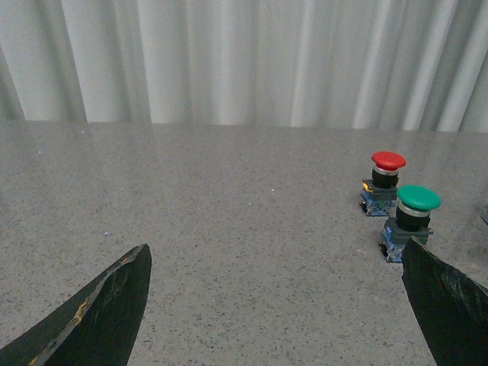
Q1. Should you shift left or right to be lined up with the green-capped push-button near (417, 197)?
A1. Right

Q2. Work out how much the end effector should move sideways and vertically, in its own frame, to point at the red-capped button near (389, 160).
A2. Right by 16.1 centimetres / down by 8.0 centimetres

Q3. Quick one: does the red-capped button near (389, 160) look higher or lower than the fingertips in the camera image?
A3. Higher

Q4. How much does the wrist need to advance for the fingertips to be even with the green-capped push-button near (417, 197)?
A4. Approx. 16.2 centimetres

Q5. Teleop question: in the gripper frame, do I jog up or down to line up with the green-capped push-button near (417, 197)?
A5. Down

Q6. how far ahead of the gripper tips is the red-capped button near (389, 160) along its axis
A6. Approx. 24.4 centimetres

